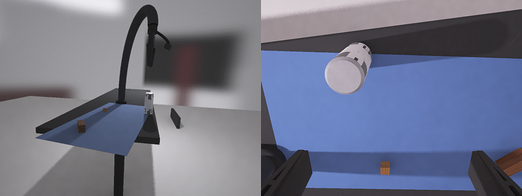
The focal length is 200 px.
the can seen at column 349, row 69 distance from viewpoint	25.6 centimeters
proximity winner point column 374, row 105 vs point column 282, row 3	point column 374, row 105
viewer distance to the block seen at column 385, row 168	46.8 centimeters
